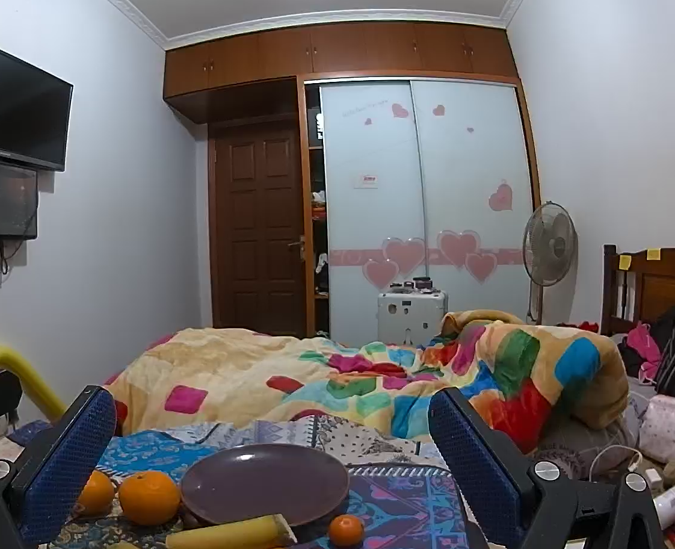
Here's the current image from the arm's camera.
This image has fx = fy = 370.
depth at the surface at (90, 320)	154 centimetres
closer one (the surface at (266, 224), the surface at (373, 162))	the surface at (373, 162)
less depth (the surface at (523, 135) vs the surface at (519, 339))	the surface at (519, 339)
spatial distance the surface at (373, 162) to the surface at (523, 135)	107 centimetres
